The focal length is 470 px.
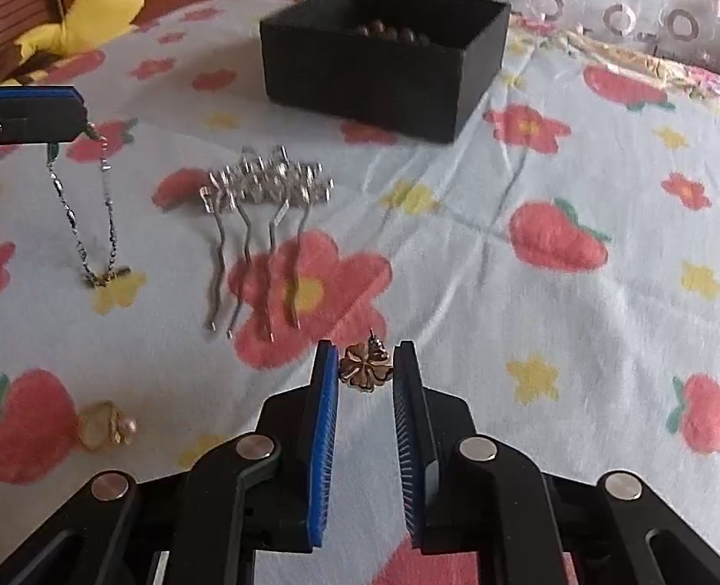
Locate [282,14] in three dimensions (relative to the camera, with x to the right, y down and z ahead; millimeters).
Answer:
(-50, -172, 257)

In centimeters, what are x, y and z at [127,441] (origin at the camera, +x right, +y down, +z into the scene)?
(-7.8, 5.2, 14.2)

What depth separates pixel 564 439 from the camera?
5.61 inches

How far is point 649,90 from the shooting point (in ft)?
1.038

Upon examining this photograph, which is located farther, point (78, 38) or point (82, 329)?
point (78, 38)

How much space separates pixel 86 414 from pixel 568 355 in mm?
178

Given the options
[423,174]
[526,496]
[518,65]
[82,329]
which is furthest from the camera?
[518,65]

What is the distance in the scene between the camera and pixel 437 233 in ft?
0.678

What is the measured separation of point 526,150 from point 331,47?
125 mm

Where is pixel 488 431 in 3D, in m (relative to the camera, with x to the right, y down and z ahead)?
(0.041, 0.046, 0.147)

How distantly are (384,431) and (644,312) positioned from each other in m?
0.120

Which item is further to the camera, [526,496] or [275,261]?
[275,261]

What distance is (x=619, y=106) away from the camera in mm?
294

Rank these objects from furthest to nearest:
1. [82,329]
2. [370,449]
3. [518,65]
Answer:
[518,65] → [82,329] → [370,449]

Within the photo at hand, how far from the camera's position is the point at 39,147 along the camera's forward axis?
0.879 feet

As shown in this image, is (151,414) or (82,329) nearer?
(151,414)

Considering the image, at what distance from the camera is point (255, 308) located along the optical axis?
181 mm

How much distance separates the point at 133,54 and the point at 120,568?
0.447m

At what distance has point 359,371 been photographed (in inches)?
4.90

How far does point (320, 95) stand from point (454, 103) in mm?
84

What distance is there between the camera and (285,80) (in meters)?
0.269

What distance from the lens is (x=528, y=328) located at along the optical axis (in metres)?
0.172

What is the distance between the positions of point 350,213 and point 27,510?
0.605 ft
